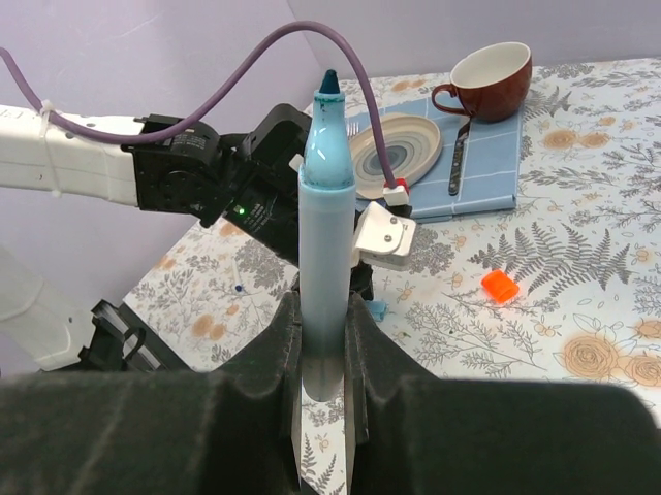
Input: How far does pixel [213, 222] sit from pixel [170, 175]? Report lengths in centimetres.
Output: 5.2
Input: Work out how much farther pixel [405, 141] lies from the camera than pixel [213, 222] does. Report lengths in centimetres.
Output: 31.8
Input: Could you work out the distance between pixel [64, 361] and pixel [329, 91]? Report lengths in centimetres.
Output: 49.8
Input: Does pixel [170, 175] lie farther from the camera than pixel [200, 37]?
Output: No
